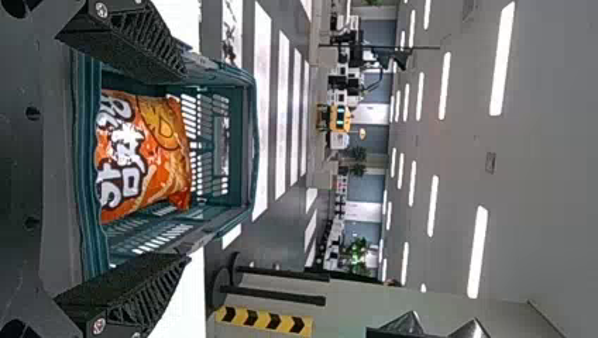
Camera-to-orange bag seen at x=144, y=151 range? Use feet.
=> 1.1
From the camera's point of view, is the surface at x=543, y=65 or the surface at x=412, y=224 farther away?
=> surface at x=412, y=224
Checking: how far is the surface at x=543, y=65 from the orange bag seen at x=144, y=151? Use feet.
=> 11.8
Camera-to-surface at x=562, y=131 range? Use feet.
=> 8.2
